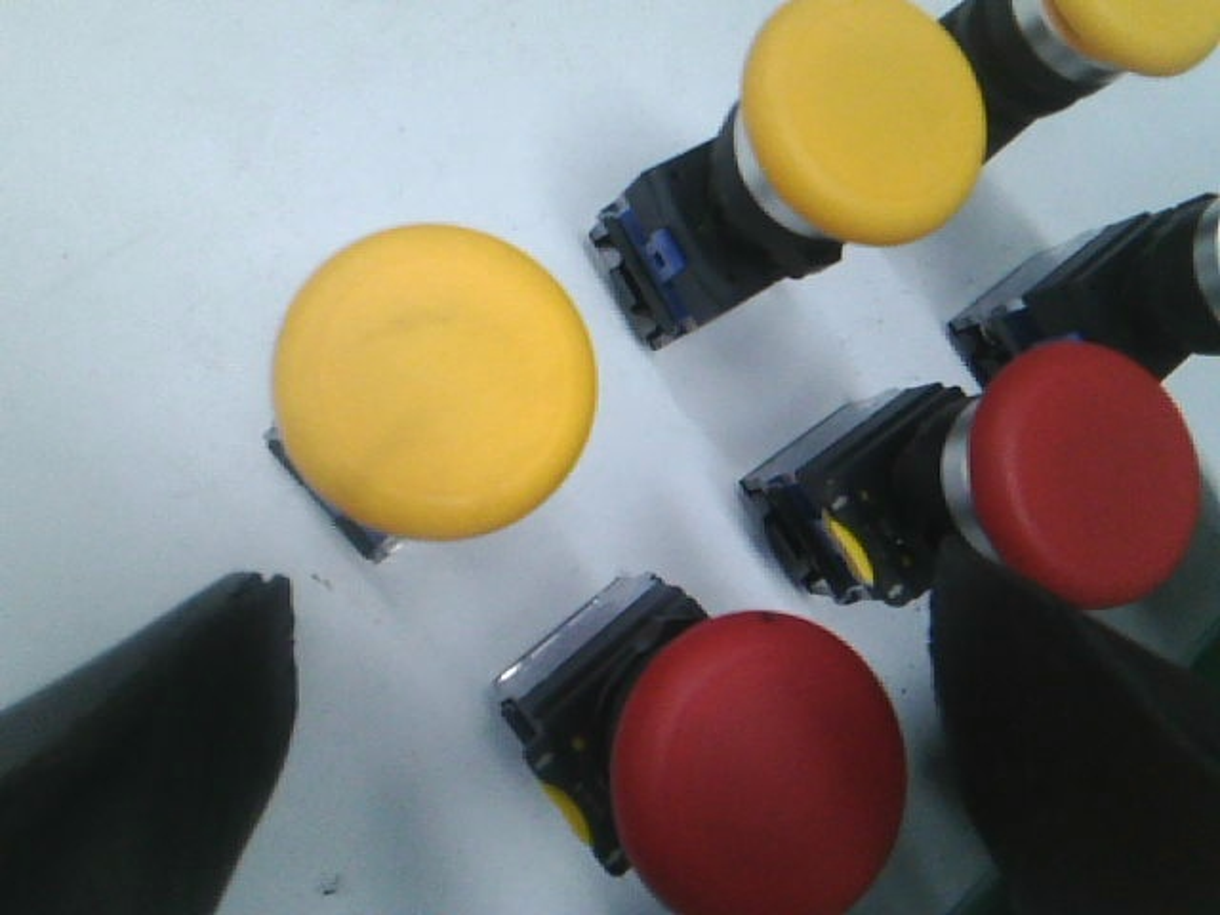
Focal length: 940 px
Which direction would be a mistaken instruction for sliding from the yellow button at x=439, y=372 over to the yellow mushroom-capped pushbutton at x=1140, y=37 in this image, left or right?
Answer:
left
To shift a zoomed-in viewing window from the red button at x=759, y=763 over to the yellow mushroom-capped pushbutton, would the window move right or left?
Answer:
right
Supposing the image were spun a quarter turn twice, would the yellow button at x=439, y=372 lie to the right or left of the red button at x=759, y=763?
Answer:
right
